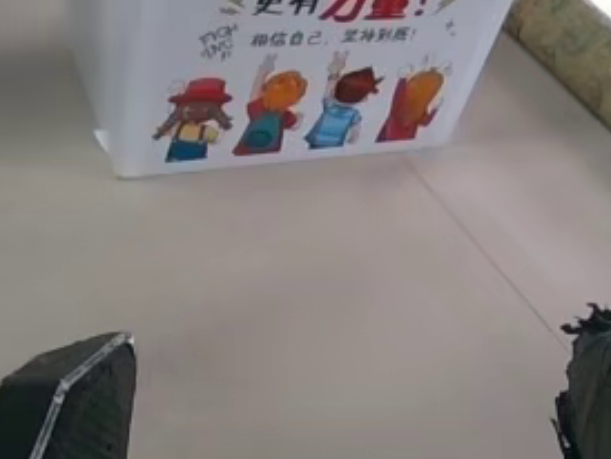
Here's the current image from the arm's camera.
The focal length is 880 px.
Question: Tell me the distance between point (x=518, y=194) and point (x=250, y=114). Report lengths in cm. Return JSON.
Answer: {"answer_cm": 14.8}

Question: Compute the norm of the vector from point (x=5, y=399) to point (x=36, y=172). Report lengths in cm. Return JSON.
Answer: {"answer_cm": 31.1}

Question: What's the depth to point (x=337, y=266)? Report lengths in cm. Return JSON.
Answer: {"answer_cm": 38.1}

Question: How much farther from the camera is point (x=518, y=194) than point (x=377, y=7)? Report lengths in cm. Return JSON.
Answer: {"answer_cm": 8.7}

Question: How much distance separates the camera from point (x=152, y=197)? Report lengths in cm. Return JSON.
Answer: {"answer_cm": 37.9}

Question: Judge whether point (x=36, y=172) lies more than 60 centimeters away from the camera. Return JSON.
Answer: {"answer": false}

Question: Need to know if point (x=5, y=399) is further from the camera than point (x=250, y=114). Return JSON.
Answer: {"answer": false}

